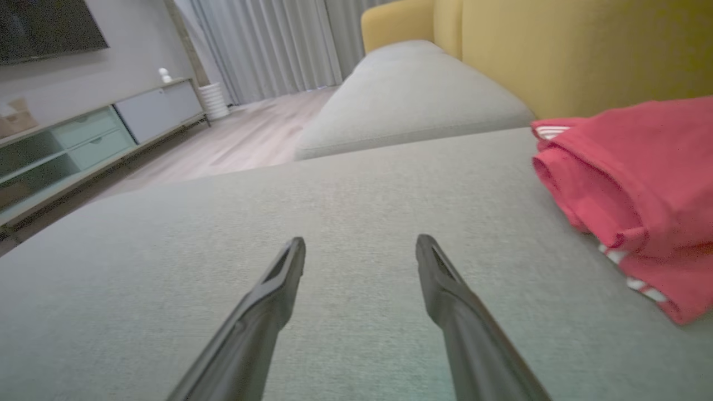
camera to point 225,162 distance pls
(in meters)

1.760 meters.

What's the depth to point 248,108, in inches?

129.1 inches.

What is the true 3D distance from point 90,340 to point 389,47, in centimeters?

241.4 centimeters.

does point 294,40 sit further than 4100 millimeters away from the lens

No.

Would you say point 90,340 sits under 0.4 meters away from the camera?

Yes.

